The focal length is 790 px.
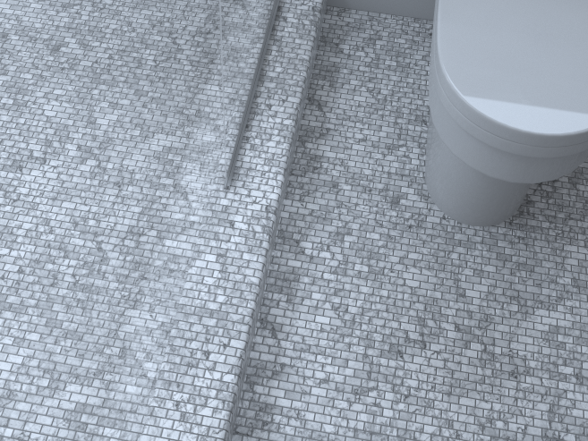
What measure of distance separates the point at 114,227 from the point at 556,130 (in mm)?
977

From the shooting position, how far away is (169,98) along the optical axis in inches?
80.1

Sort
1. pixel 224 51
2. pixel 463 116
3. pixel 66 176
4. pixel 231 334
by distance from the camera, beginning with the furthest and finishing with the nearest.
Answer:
pixel 224 51 → pixel 66 176 → pixel 231 334 → pixel 463 116

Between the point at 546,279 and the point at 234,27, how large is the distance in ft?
4.11

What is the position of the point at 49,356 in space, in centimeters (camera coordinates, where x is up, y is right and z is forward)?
(-30, -54, 172)

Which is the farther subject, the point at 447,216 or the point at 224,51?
the point at 224,51

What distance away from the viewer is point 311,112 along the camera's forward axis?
195cm

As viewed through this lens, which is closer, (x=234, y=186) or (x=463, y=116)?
(x=463, y=116)

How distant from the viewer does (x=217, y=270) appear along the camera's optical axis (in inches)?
61.1

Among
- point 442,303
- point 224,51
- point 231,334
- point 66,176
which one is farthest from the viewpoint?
point 224,51

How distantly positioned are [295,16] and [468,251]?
731 millimetres

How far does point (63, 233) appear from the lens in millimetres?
1847

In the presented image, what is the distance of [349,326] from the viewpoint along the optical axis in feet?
5.29

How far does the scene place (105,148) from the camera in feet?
6.32

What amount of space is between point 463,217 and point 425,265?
0.15 metres

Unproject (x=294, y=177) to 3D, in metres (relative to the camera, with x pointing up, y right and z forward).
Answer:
(0.10, 0.00, 1.83)

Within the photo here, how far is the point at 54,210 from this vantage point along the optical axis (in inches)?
74.6

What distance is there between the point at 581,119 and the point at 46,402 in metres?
1.20

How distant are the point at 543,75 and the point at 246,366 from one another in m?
0.76

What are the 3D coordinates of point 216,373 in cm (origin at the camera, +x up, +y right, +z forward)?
(-28, -14, 142)

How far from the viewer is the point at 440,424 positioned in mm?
1502

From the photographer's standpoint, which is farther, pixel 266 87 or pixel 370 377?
pixel 266 87

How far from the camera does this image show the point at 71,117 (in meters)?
2.02
